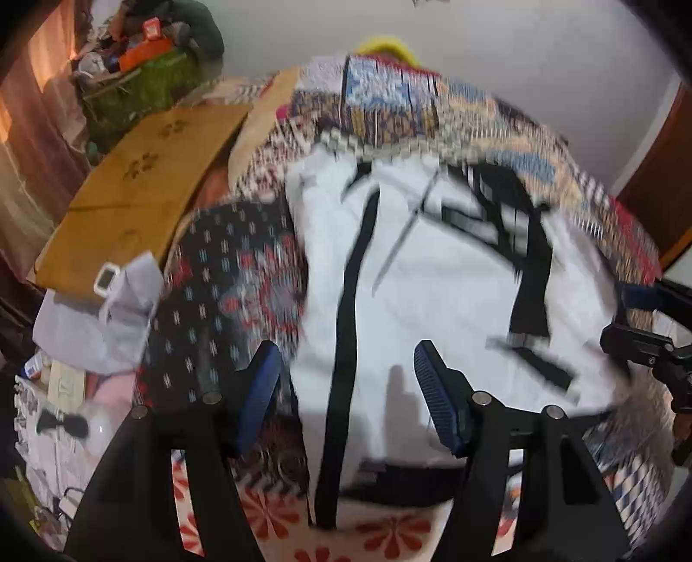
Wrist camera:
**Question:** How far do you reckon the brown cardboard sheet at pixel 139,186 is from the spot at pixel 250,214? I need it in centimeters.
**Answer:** 29.9 centimeters

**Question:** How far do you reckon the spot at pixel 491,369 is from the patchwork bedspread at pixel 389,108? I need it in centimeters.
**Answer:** 48.4 centimeters

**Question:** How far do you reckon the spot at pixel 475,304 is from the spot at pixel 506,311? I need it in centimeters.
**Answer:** 2.1 centimeters

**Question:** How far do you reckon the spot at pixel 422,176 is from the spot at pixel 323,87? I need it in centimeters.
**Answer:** 39.8 centimeters

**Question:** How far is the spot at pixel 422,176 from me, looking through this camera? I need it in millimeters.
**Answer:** 203 millimeters

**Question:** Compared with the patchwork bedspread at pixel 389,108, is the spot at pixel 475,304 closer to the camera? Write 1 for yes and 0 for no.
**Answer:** 1

